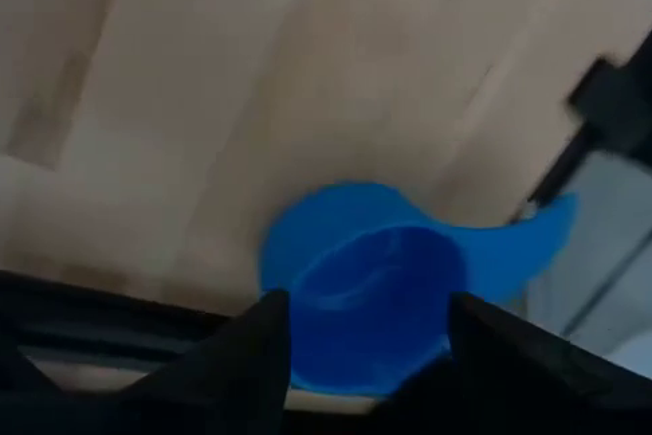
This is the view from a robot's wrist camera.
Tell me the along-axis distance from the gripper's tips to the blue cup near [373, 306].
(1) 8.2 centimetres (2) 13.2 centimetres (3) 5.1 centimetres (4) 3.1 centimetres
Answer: 1
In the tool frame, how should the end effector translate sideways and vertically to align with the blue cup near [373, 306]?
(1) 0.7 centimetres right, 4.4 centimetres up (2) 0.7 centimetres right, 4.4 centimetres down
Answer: 2
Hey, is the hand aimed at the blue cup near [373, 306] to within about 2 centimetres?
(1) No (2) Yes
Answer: 1
